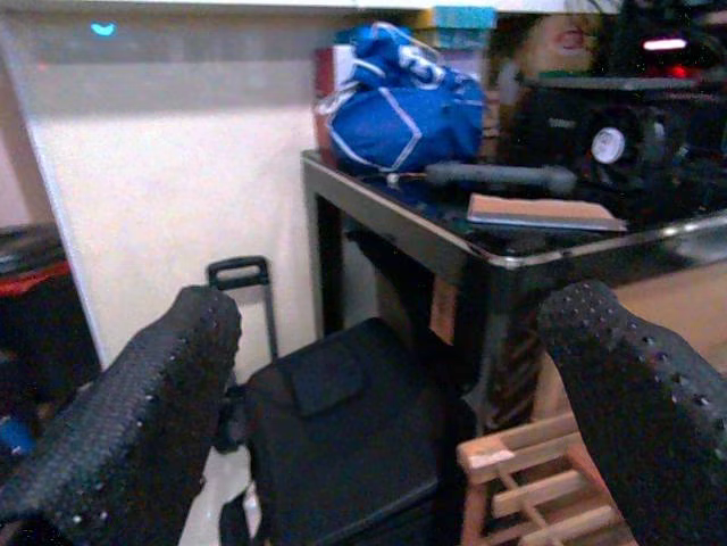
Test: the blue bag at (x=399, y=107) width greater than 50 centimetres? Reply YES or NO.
NO.

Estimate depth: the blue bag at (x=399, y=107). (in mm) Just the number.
731

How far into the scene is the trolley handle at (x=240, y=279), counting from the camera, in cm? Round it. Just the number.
101

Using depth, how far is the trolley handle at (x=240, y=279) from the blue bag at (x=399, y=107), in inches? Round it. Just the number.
20

